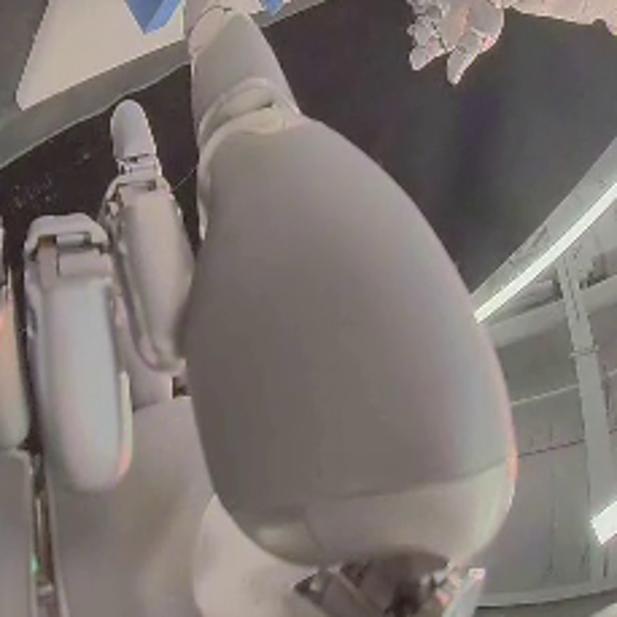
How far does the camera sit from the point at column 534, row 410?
2.889 meters
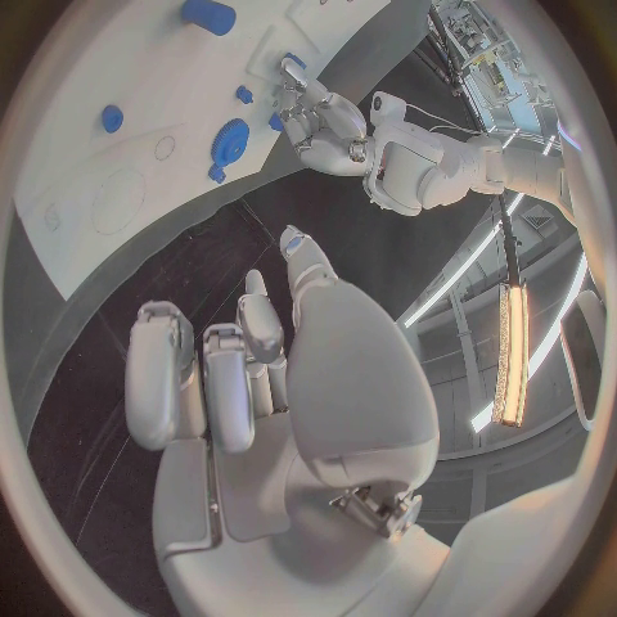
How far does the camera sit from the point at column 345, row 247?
1.030 meters
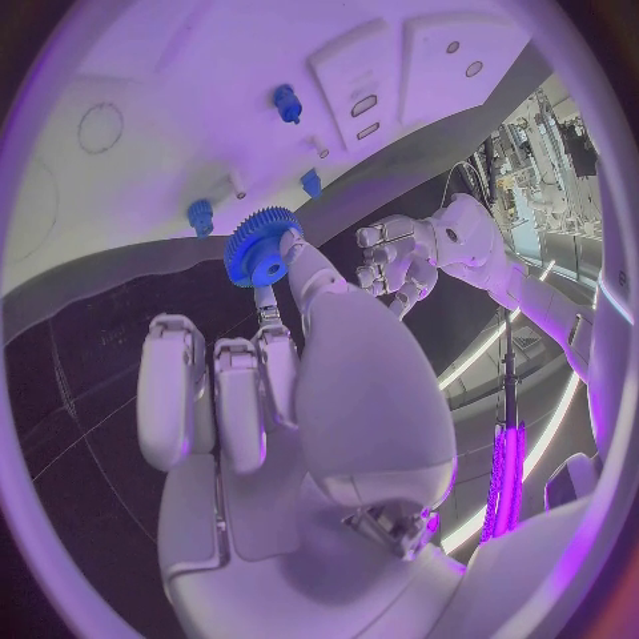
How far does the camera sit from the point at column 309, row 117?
0.103 meters
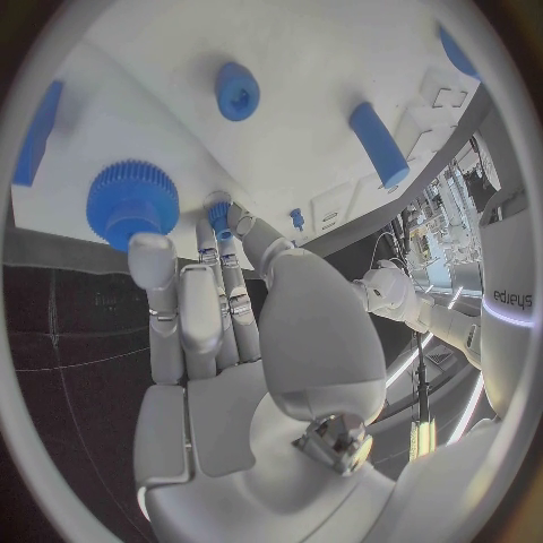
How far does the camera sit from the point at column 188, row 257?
0.177 meters
